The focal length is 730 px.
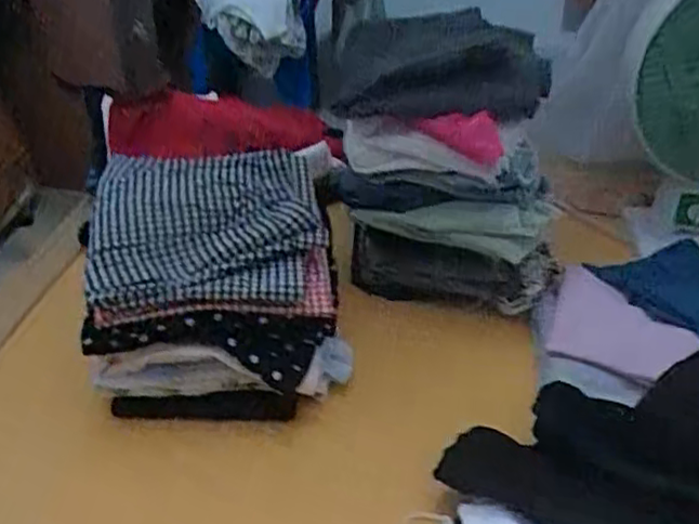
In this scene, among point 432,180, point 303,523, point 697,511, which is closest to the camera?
point 697,511

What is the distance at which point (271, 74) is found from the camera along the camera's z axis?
1905 millimetres

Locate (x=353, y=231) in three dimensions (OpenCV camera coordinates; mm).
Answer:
(5, -39, 906)

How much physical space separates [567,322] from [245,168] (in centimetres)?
41.3

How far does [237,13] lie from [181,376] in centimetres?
138.1

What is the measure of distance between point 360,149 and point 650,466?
448mm

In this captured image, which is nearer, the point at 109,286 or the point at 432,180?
the point at 109,286

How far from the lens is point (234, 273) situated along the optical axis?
68.9 centimetres

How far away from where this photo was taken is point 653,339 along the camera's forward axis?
2.752 feet

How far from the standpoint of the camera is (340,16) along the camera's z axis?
1697mm

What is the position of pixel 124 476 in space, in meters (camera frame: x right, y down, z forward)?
(-0.403, 0.386, 1.303)

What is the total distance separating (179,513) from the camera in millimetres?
1246

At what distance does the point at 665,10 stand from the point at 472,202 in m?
0.406

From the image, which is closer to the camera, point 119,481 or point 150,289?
point 150,289

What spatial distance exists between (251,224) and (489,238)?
0.275 m

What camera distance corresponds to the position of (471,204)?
2.677 ft

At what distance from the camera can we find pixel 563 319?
2.811 ft

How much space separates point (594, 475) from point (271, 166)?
17.01 inches

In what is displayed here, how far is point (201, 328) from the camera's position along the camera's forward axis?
0.681 meters

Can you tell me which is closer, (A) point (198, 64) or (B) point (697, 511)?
(B) point (697, 511)

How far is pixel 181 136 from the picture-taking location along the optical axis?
1.206 meters

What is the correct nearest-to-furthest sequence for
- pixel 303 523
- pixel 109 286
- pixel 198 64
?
pixel 109 286, pixel 303 523, pixel 198 64

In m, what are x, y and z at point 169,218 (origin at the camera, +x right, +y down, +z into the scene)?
(-0.180, -0.044, 0.726)
